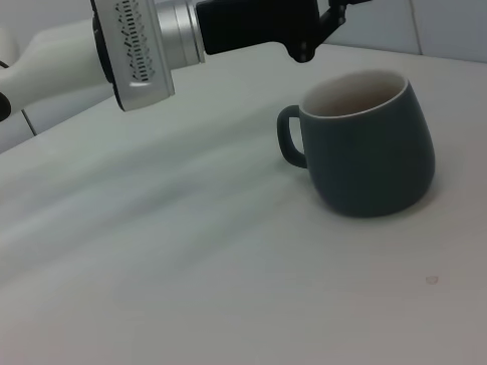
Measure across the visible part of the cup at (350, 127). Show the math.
True span ≈ 11.2 cm
Endpoints: (334, 79), (380, 216)
Apparent span = √((380 − 334)² + (216 − 79)²) = 145 px
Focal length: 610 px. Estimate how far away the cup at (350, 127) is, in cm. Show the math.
Distance = focal length × true span / apparent span = 610 × 11.2 / 145 = 47.1 cm
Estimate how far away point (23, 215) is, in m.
0.666
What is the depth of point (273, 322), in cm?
39.3
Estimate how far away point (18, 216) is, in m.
0.670
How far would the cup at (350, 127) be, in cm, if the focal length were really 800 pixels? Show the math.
Distance = focal length × true span / apparent span = 800 × 11.2 / 145 = 61.8 cm
